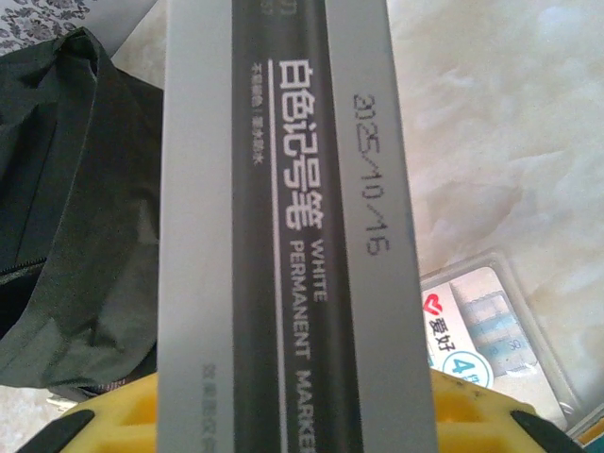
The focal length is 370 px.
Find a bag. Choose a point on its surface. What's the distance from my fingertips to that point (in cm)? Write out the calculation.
Where the fingertips would meet: pixel (304, 370), depth ~ 9.3 cm
Bag: pixel (89, 139), depth ~ 22.3 cm
Ahead = object depth - fingertip depth = 22.3 - 9.3 = 13.0 cm
Right of the fingertips ~ -13.0 cm
Down from the fingertips ~ -9.1 cm
Straight-line distance = sqrt(ahead**2 + right**2 + down**2) = sqrt(13.0**2 + (-13.0)**2 + (-9.1)**2) = 20.5 cm
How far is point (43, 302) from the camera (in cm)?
22.3
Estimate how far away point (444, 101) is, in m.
0.211
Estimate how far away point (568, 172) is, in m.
0.169
